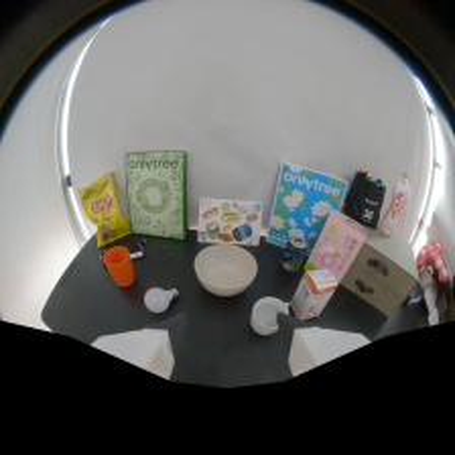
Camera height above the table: 37.9cm
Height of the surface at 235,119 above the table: 39.0cm
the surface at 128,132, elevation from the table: 36.4cm
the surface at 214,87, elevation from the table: 48.6cm
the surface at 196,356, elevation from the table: 0.0cm
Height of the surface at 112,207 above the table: 12.4cm
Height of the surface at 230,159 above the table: 27.0cm
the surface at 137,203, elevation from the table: 12.5cm
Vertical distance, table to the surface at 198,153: 28.2cm
